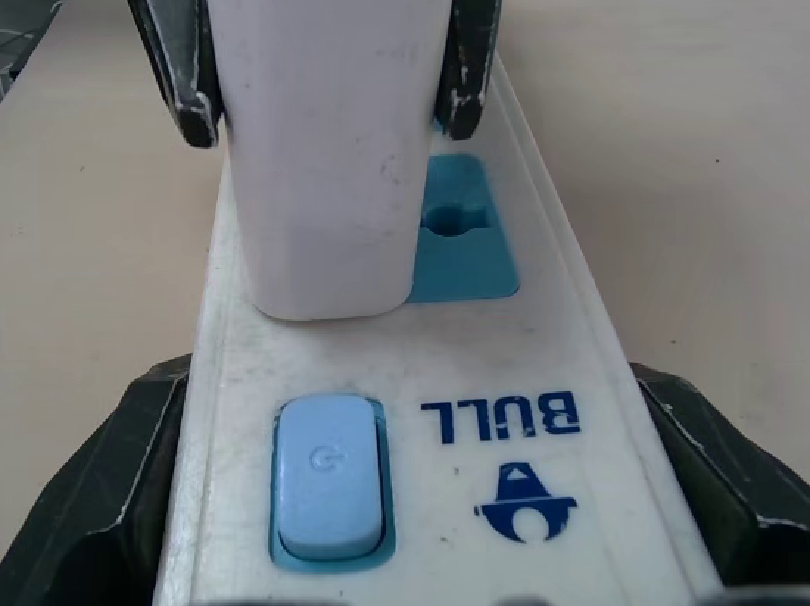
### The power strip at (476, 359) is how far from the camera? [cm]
Close to 7.6 cm.

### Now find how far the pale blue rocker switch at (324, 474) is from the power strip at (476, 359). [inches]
My estimate is 1.0 in.

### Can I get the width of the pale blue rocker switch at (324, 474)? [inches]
Around 0.5 in across.

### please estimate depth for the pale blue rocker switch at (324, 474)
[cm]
Its depth is about 6.5 cm.

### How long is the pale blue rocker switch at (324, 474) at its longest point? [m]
I'd put the pale blue rocker switch at (324, 474) at 0.019 m.

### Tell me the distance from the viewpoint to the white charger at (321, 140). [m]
Around 0.063 m.

